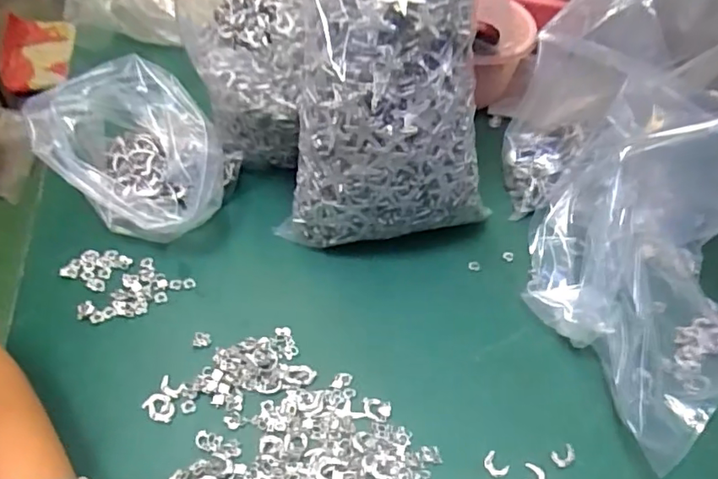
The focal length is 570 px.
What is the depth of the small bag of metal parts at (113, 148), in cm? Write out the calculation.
Opposite edges: (67, 79), (209, 221)
Physical size ≈ 17.4 cm
Apparent size = √((209 − 67)² + (221 − 79)²) = 201 px
Depth = focal length × physical size / apparent size = 570 × 17.4 / 201 = 49.3 cm
